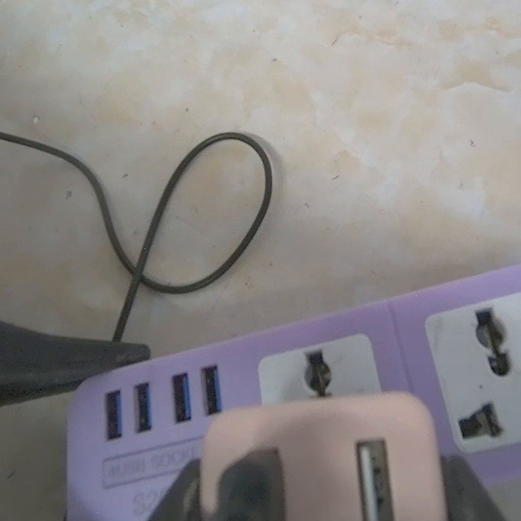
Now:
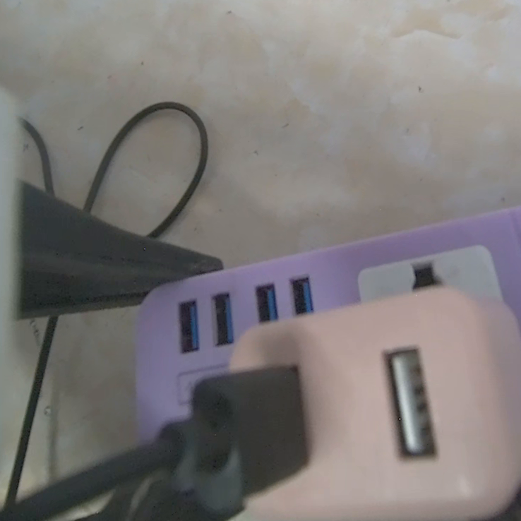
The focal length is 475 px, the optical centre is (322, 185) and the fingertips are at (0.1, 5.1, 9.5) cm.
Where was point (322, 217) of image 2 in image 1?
[377, 274]
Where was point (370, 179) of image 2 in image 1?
[425, 235]
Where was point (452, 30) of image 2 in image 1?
[502, 82]
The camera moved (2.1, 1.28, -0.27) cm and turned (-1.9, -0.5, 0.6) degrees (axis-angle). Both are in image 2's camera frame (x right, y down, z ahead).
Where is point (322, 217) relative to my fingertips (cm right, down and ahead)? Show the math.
Match in image 1: (377, 274)
Lens distortion: small
Corrected for the turn = (377, 274) rotated by (1.9, 0.5, -0.6) degrees = (382, 257)
Disparity in x = 382 - 322 = 60 px
Pixels from centre = 382 - 322 = 60 px
Depth = (focal length * move right - pixels from centre * move ahead) / disparity = (475 * 2.1 - 60 * (-0.27)) / 60 = (997.5 - (-16.2)) / 60 = 1013.7 / 60 = 16.9 cm
Right of the camera = (x - centre x) * depth / focal length = (322 - 322) * 16.9 / 475 = 0.0 cm
Down from the camera = (y - centre y) * depth / focal length = (217 - 185) * 16.9 / 475 = 1.1 cm
From the fingertips = (right, down, depth) - fingertips = (0.0, 1.1, 16.9) - (0.1, 5.1, 9.5) = (-0.1, -4.0, 7.4) cm
Would closing now pinch that exact spot? no
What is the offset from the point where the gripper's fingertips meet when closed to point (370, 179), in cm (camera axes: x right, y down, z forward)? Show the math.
Match in image 1: (425, 235)
Lens distortion: small
Corrected for the turn = (425, 235) rotated by (1.9, 0.5, -0.6) degrees = (429, 218)
Disparity in x = 429 - 370 = 59 px
Pixels from centre = 429 - 322 = 107 px
Depth = (focal length * move right - pixels from centre * move ahead) / disparity = (475 * 2.1 - 107 * (-0.27)) / 59 = (997.5 - (-28.89)) / 59 = 1026.39 / 59 = 17.4 cm
Right of the camera = (x - centre x) * depth / focal length = (370 - 322) * 17.4 / 475 = 1.8 cm
Down from the camera = (y - centre y) * depth / focal length = (179 - 185) * 17.4 / 475 = -0.2 cm
From the fingertips = (right, down, depth) - fingertips = (1.8, -0.2, 17.4) - (0.1, 5.1, 9.5) = (1.7, -5.3, 7.9) cm
Would closing now pinch that exact spot? no
